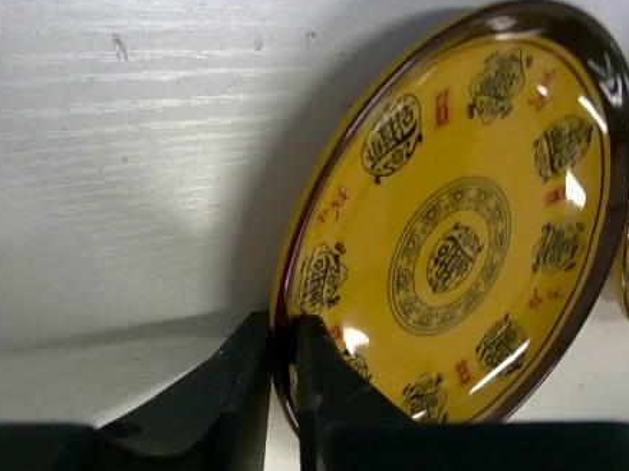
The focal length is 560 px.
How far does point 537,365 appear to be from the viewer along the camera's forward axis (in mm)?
212

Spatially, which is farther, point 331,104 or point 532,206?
point 532,206

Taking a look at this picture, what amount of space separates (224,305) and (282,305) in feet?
0.05

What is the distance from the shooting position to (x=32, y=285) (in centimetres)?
11.0

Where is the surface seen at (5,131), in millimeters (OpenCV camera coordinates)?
(-54, -18, 99)

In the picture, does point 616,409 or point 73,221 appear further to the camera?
point 616,409

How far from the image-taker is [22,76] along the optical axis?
98mm

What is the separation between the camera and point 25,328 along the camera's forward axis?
0.11 meters

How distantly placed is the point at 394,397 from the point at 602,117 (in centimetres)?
11.3

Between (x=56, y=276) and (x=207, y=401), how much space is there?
0.155 ft

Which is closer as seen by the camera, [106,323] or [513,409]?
[106,323]

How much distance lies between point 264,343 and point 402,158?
0.201 feet

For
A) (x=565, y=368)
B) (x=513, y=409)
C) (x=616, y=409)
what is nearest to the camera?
(x=513, y=409)

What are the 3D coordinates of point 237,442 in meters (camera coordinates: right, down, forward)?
(-0.010, 0.027, 0.072)

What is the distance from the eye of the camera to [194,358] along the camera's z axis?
0.14m

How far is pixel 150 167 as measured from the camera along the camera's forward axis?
0.380 feet

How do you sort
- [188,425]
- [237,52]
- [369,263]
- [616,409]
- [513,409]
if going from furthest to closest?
[616,409]
[513,409]
[369,263]
[237,52]
[188,425]

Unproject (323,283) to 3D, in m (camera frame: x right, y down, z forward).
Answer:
(0.002, 0.013, 0.146)

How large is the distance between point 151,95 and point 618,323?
0.819ft

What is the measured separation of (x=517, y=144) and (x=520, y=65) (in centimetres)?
2.4

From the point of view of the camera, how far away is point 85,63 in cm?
10.3

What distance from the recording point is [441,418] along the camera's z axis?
194mm

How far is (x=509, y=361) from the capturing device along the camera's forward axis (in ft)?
0.68
